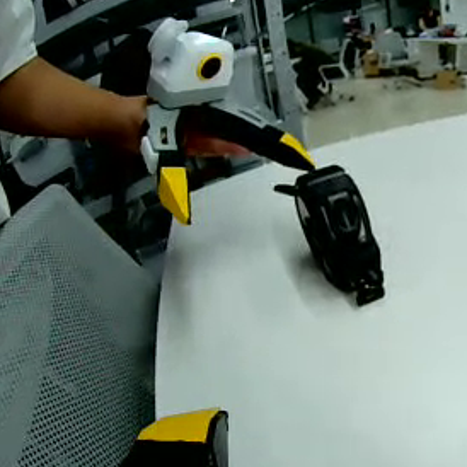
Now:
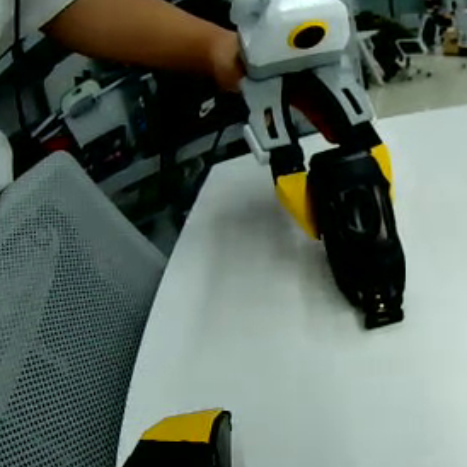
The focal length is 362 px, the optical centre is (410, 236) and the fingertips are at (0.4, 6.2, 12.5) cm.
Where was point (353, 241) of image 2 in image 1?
[341, 238]
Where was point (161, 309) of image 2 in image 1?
[165, 325]
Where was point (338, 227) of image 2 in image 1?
[329, 228]
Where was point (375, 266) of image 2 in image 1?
[355, 260]
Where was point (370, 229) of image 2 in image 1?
[355, 227]
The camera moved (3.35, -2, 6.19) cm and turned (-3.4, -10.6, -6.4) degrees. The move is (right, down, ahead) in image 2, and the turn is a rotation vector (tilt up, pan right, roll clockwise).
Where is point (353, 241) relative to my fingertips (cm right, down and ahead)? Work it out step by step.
Same point in image 1: (341, 238)
Lens distortion: small
Corrected for the turn = (341, 238) rotated by (3.4, 10.6, 6.4) degrees = (410, 213)
Disparity in x = 410 - 353 = 57 px
Pixels from centre = 410 - 410 = 0 px
Depth = (focal length × move right - pixels from centre × move ahead) / disparity = (362 × 3.35 - 0 × 6.19) / 57 = (1212.7 - 0) / 57 = 1212.7 / 57 = 21.3 cm
Right of the camera = (x - centre x) × depth / focal length = (353 - 410) × 21.3 / 362 = -3.4 cm
Down from the camera = (y - centre y) × depth / focal length = (241 - 236) × 21.3 / 362 = 0.3 cm
From the fingertips = (right, down, depth) - fingertips = (-3.4, 0.3, 21.3) - (0.4, 6.2, 12.5) = (-3.8, -5.9, 8.8) cm
Would the fingertips close on that exact spot? no
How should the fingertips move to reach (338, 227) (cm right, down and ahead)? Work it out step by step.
Same point in image 1: (329, 228)
Lens distortion: small
Corrected for the turn = (329, 228) rotated by (3.4, 10.6, 6.4) degrees = (400, 202)
Disparity in x = 400 - 338 = 62 px
Pixels from centre = 400 - 410 = -10 px
Depth = (focal length × move right - pixels from centre × move ahead) / disparity = (362 × 3.35 - (-10) × 6.19) / 62 = (1212.7 - (-61.9)) / 62 = 1274.6 / 62 = 20.6 cm
Right of the camera = (x - centre x) × depth / focal length = (338 - 410) × 20.6 / 362 = -4.1 cm
Down from the camera = (y - centre y) × depth / focal length = (227 - 236) × 20.6 / 362 = -0.5 cm
From the fingertips = (right, down, depth) - fingertips = (-4.1, -0.5, 20.6) - (0.4, 6.2, 12.5) = (-4.5, -6.7, 8.1) cm
Would the fingertips close on that exact spot? no
